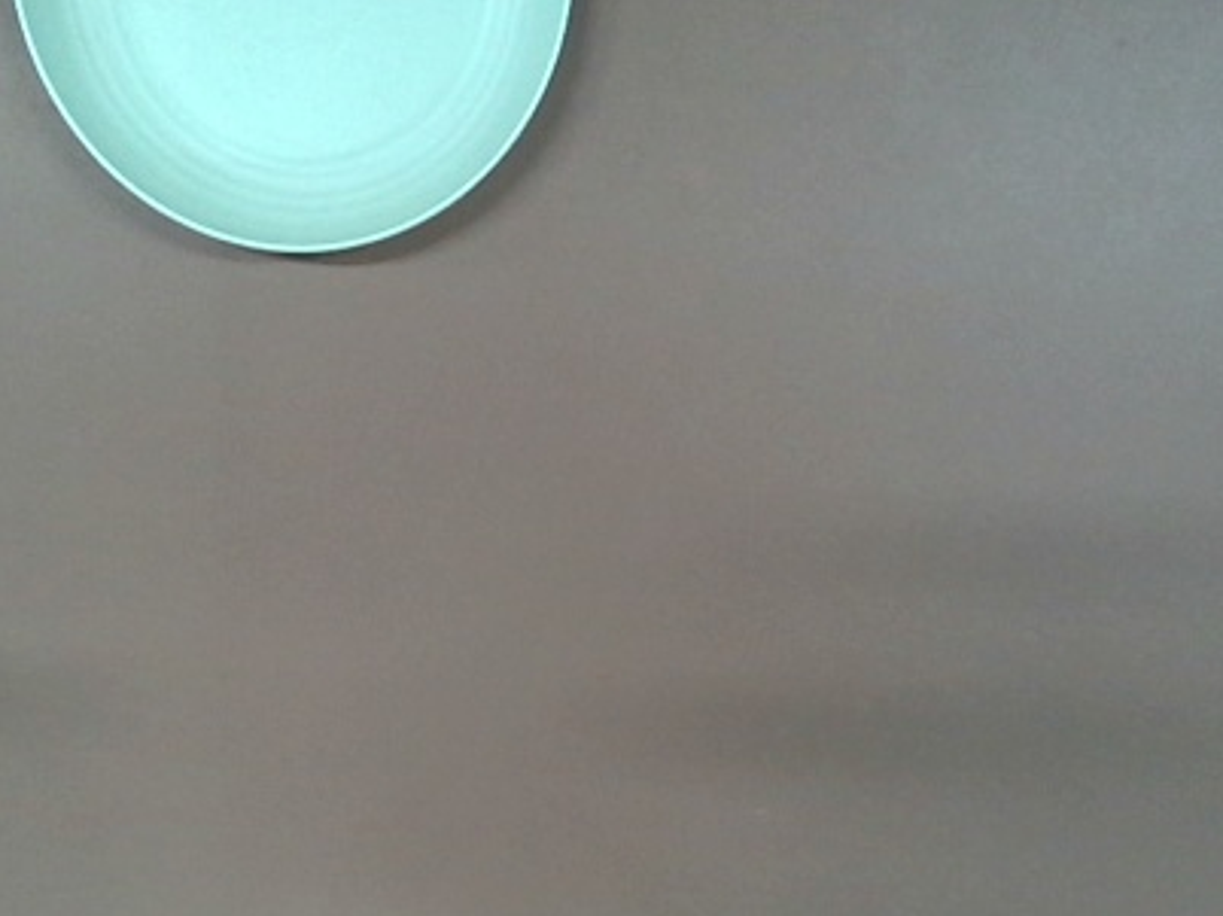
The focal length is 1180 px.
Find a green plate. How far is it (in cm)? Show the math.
Position in the image: (287, 34)
Endpoints: (31, 53), (561, 53)
Size in pixels = 561 - 31 = 530 px
Physical size ~ 22.0 cm
Distance = focal length * physical size / size in pixels = 1180 * 22.0 / 530 = 49.0 cm
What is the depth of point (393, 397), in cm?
54.1
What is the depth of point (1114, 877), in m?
0.606
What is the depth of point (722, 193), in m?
0.516
